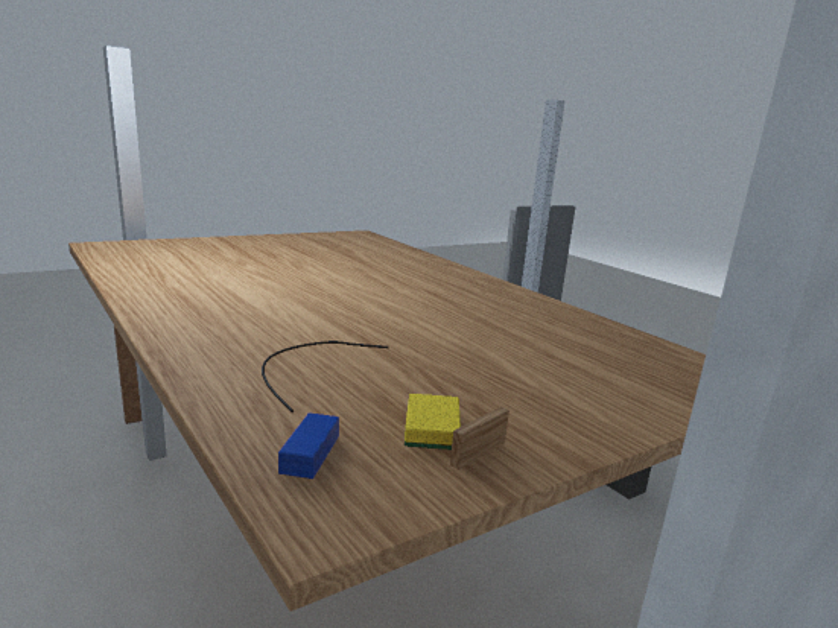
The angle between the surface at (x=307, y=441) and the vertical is 90°.
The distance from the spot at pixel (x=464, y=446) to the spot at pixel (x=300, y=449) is 7.6 inches.
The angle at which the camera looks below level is 17°.
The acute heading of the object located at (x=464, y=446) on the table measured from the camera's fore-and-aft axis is 41°.
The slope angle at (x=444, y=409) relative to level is 0°.
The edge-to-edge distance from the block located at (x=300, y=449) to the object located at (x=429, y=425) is 3.4 inches.
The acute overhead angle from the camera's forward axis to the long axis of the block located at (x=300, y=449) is 8°.
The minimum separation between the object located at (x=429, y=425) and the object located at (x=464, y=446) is 0.6 inches.
